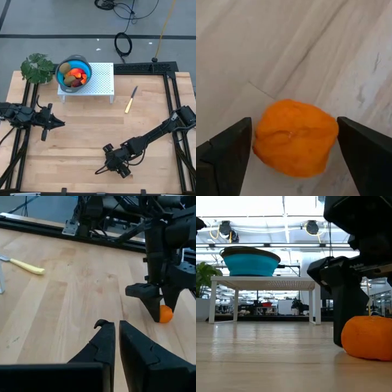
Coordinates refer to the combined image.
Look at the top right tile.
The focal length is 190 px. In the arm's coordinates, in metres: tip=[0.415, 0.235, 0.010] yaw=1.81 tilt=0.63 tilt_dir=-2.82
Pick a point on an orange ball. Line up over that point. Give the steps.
Orange ball: at (294, 136)
Going straight down, the gripper lands at: (293, 124)
Error right in the picture ≈ -0.001 m
Error up in the picture ≈ -0.008 m
Picture right, in the arm's axes = (cos(yaw), sin(yaw)) = (cos(1.81), sin(1.81)) = (-0.237, 0.972)
Picture up, in the arm's axes = (-sin(yaw), cos(yaw)) = (-0.972, -0.237)
Move = error right × picture right + error up × picture up = -0.001 × (-0.237, 0.972) + (-0.008) × (-0.972, -0.237) = (0.008, 0.001) m
Goal = tip + move = (0.415, 0.235) + (0.008, 0.001) = (0.423, 0.236) m
Distance to move = √(0.008² + 0.001²) = 0.008 m
Lined up to begin with (within 0.02 m)? 0.008 < 0.02, so yes
